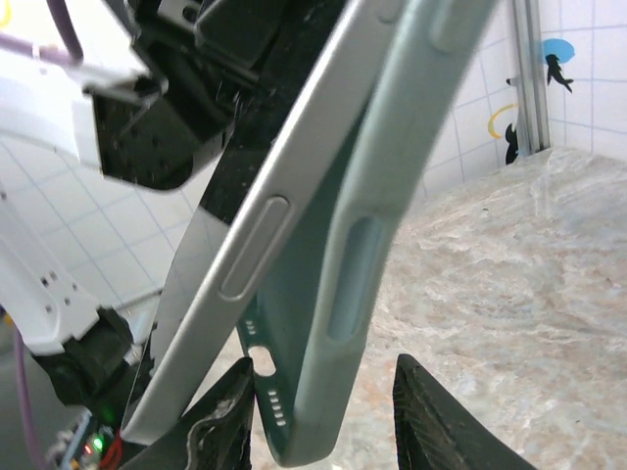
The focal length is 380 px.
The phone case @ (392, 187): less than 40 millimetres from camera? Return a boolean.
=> False
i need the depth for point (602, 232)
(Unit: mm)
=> 467 millimetres
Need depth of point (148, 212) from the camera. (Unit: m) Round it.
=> 0.70 metres
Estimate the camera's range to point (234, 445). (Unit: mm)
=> 79 millimetres
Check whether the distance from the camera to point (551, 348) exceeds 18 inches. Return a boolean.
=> False
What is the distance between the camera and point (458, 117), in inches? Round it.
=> 29 inches
